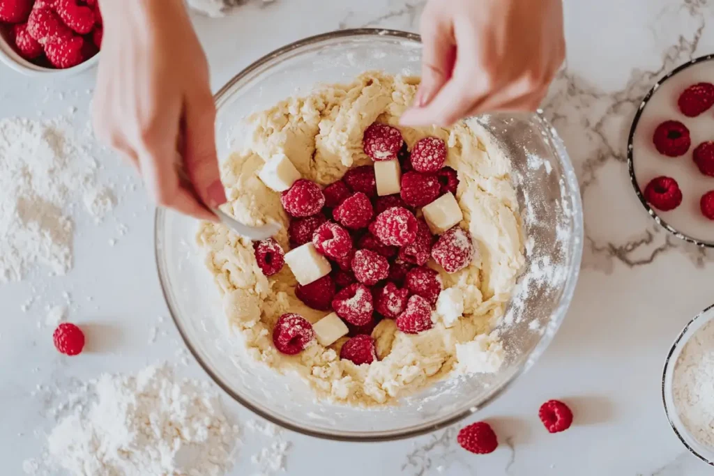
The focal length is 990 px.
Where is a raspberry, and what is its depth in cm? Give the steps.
Pixel: (395, 227)
Endpoints: (369, 227), (418, 227)
Span in pixels = 418 - 369 = 49 px
Actual span ≈ 2.7 cm
Depth = focal length × actual span / span in pixels = 990 × 2.7 / 49 = 54.6 cm
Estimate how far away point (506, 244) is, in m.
0.552
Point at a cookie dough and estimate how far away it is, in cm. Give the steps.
Pixel: (323, 164)
Endpoints: (263, 112), (469, 372)
Span in pixels = √((469 - 263)² + (372 - 112)²) = 332 px
Actual span ≈ 18.7 cm
Depth = focal length × actual span / span in pixels = 990 × 18.7 / 332 = 55.8 cm
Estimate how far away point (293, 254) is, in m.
0.558
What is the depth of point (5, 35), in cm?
59.3
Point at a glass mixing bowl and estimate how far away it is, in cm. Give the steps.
Pixel: (518, 320)
Endpoints: (161, 283), (581, 224)
Span in pixels = √((581 - 161)² + (283 - 224)²) = 424 px
Actual span ≈ 23.8 cm
Depth = focal length × actual span / span in pixels = 990 × 23.8 / 424 = 55.6 cm
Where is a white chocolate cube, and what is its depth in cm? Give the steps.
Pixel: (307, 264)
Endpoints: (286, 253), (327, 274)
Span in pixels = √((327 - 286)² + (274 - 253)²) = 46 px
Actual span ≈ 2.6 cm
Depth = focal length × actual span / span in pixels = 990 × 2.6 / 46 = 56.0 cm
